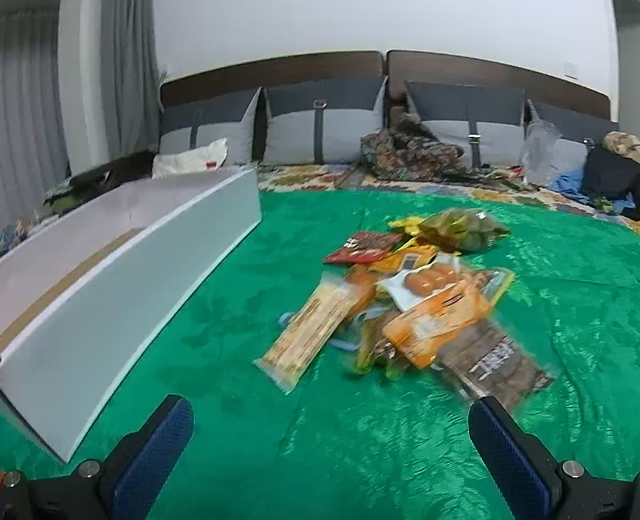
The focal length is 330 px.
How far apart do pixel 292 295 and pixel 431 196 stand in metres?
0.46

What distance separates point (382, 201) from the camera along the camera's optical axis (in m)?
0.63

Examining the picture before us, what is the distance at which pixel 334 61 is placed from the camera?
54.56 inches

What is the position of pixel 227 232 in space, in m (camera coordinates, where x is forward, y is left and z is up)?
(0.437, 0.127, 0.040)

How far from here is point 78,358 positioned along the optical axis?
186mm

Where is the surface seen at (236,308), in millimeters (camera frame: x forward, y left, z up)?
(327, 87, -49)

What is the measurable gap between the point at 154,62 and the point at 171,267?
1951mm

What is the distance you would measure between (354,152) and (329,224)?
90.3 centimetres

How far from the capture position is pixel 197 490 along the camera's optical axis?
0.15m

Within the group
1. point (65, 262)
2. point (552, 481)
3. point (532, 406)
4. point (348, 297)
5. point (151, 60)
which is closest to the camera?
point (552, 481)

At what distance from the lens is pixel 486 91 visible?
1213 millimetres

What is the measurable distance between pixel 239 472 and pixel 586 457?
23.9 cm

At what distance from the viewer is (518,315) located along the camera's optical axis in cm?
28.8

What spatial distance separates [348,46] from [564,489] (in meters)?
1.75

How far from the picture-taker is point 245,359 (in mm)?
260

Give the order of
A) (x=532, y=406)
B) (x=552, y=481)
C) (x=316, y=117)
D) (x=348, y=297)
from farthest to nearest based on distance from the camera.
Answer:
(x=316, y=117), (x=348, y=297), (x=532, y=406), (x=552, y=481)

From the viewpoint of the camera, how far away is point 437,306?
253 millimetres

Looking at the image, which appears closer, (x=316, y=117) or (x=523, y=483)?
(x=523, y=483)

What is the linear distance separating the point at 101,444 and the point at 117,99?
1.94 metres

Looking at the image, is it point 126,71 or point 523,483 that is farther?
point 126,71

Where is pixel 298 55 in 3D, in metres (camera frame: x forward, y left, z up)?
(1.407, 0.111, 1.039)

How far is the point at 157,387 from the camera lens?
0.23 metres
